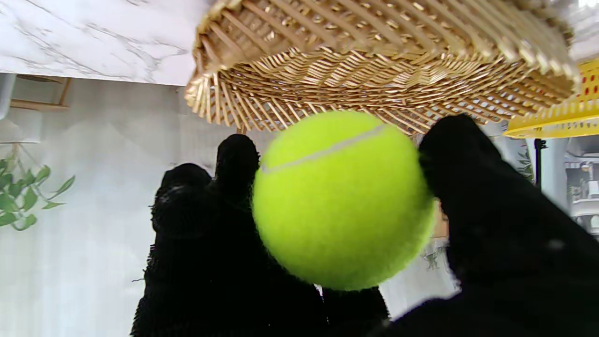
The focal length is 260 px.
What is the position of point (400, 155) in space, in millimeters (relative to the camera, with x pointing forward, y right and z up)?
(84, 35, 5)

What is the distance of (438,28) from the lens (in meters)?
0.119

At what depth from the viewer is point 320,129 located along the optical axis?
8.7 centimetres

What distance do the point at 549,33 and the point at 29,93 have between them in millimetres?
731

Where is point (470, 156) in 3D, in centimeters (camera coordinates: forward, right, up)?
(7.0, 4.8, 0.4)

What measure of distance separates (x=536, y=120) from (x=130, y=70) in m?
0.486

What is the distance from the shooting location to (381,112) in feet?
1.122

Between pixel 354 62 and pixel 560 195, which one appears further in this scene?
pixel 560 195

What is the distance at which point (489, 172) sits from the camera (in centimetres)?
6.3

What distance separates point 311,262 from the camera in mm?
84

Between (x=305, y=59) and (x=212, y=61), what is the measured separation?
0.415 feet

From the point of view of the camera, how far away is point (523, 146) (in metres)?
1.056

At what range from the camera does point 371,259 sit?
0.082 m

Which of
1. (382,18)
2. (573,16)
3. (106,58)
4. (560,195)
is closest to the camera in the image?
(382,18)

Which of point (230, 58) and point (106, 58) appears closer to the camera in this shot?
point (230, 58)

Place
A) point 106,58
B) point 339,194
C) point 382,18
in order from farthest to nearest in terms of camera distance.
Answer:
1. point 106,58
2. point 382,18
3. point 339,194

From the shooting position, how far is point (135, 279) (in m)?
0.490

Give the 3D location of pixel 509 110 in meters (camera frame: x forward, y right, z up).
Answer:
(0.249, 0.214, 0.060)

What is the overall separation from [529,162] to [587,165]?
143.3cm

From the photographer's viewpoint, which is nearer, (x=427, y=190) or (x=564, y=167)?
(x=427, y=190)

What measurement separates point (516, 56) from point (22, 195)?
68.0 centimetres

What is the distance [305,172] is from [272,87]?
8.96 inches

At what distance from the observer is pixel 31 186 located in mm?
451
